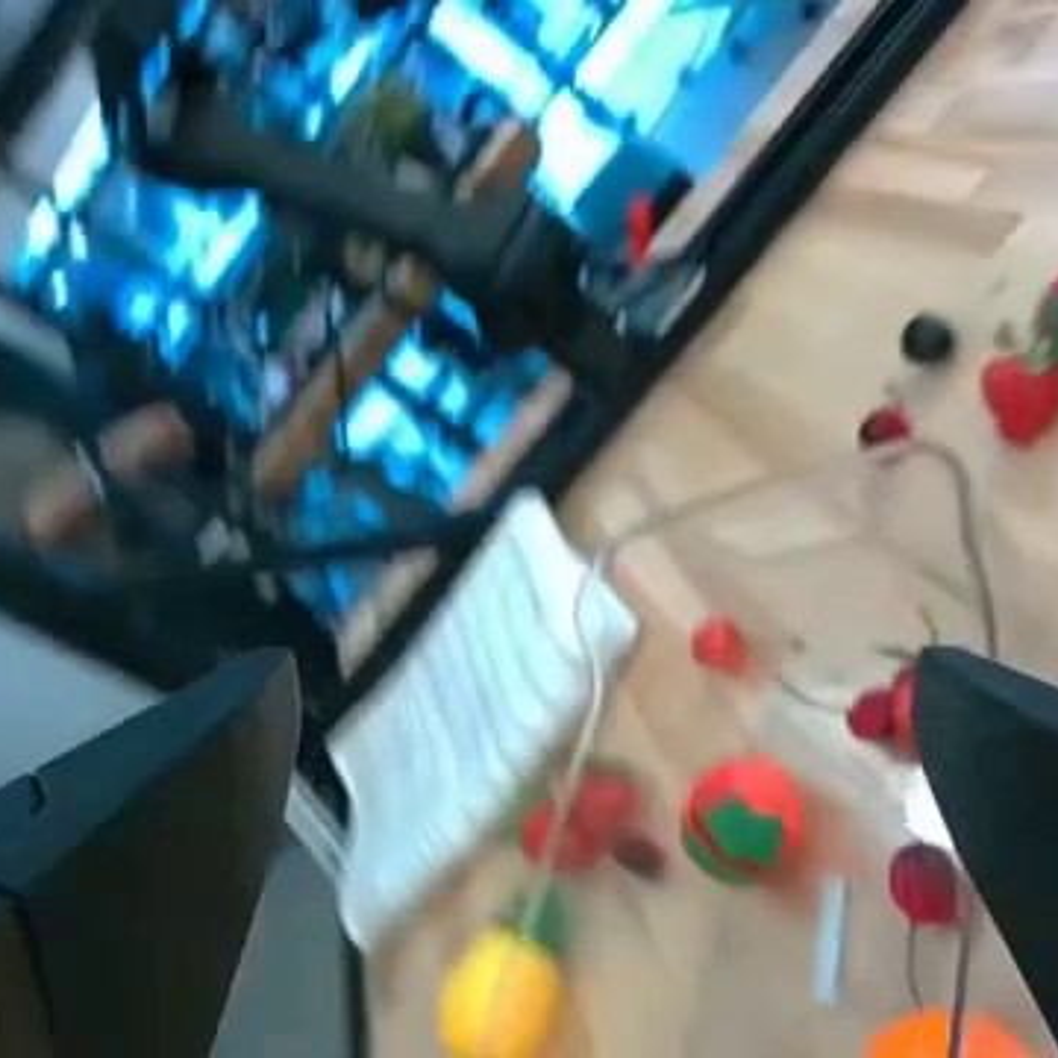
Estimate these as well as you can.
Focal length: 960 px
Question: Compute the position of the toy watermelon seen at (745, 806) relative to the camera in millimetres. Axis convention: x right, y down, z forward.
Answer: (74, 105, 349)

